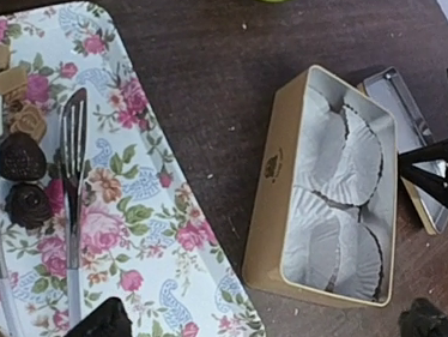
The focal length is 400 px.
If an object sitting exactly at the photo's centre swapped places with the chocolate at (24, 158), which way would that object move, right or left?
left
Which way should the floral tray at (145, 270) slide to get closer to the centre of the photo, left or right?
right
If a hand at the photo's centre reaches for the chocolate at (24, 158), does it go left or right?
left
